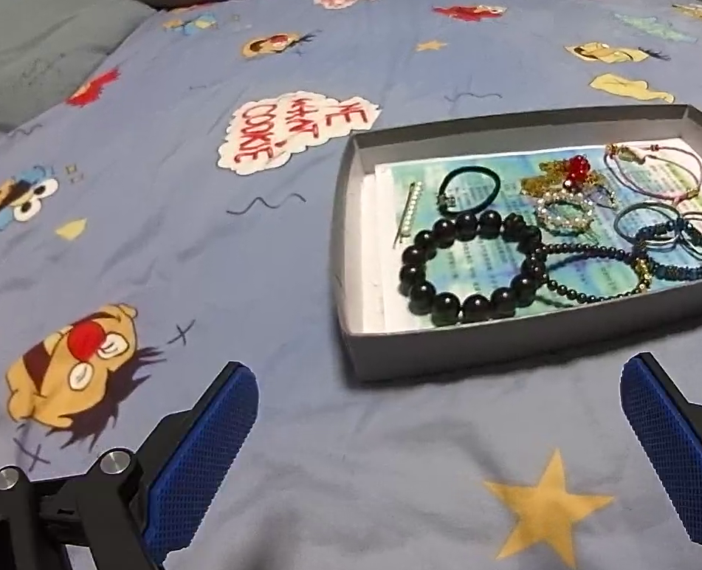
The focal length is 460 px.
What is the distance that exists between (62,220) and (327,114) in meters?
0.27

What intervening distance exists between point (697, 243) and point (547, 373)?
14.9 centimetres

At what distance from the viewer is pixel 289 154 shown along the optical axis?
370 mm

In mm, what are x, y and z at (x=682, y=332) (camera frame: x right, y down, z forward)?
(166, 29, 186)

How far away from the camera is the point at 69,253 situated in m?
0.32

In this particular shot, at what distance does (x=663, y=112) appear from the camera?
0.29 metres

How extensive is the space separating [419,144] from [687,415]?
0.954ft

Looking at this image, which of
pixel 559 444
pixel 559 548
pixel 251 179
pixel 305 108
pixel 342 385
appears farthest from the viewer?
pixel 305 108

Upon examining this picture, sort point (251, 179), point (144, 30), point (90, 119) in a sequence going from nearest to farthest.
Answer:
point (251, 179) < point (90, 119) < point (144, 30)

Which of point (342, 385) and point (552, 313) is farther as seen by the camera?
point (342, 385)

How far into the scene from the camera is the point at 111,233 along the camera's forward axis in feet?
1.07

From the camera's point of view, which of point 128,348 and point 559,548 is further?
point 128,348

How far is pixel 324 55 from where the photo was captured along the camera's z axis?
1.832ft

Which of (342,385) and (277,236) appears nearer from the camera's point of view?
(342,385)

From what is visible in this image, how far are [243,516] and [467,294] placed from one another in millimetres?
158

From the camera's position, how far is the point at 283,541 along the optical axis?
161mm

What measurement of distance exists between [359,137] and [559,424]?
24.4cm

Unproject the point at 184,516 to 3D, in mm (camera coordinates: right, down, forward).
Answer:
(-35, 46, 78)

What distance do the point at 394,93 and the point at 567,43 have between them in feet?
0.98

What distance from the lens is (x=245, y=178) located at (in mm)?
355

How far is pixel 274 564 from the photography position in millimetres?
155

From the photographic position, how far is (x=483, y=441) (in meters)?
0.18

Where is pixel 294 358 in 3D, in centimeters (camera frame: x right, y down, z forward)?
(-3.0, 3.8, 23.2)
